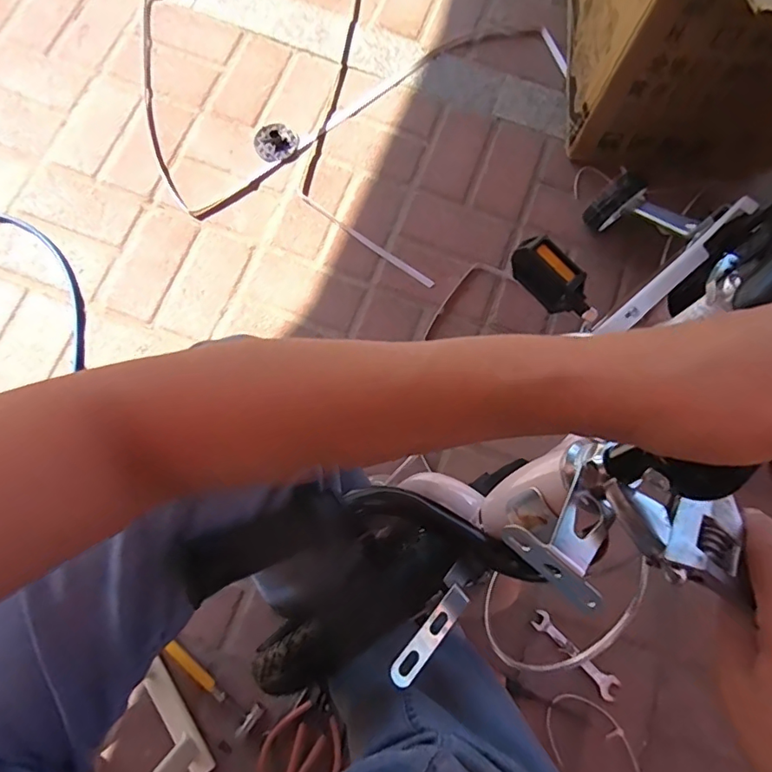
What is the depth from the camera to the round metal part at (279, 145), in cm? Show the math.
Edge pixels: (253, 142), (299, 142)
Actual span across the view ≈ 8.2 cm
Span in pixels = 299 - 253 = 46 px
Focal length ≈ 520 px
Depth = focal length * actual span / span in pixels = 520 * 8.2 / 46 = 92.7 cm
